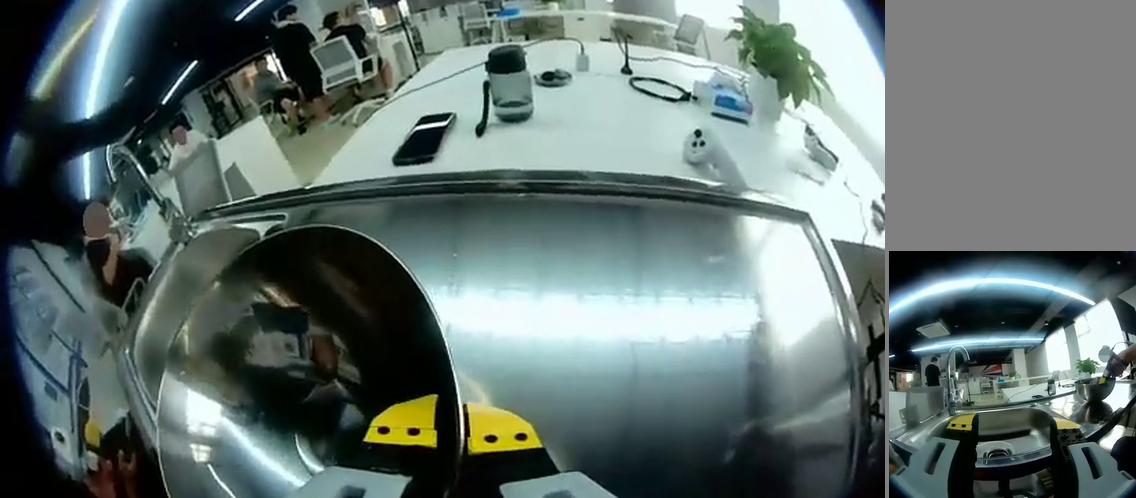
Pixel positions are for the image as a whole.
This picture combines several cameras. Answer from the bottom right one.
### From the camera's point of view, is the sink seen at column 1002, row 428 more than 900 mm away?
No

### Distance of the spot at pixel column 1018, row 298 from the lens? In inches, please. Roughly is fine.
80 in or so.

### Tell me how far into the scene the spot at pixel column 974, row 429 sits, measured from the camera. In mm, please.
Estimated at 85 mm.

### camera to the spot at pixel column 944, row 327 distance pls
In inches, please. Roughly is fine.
Around 95 in.

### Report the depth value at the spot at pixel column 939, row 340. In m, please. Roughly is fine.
Approximately 3.14 m.

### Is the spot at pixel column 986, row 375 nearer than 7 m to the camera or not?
Yes

